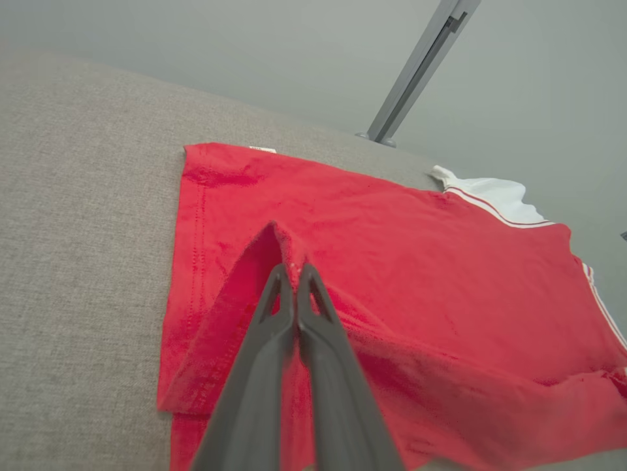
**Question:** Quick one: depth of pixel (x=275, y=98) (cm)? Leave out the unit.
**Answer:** 64.7

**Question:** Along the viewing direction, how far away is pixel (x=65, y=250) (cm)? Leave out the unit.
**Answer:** 16.9

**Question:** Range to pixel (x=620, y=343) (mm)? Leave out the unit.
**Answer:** 304

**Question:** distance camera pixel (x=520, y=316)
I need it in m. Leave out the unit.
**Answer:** 0.267

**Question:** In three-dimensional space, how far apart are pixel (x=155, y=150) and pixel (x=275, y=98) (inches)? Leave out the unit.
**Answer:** 17.8

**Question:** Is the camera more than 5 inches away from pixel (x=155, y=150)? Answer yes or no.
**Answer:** Yes.

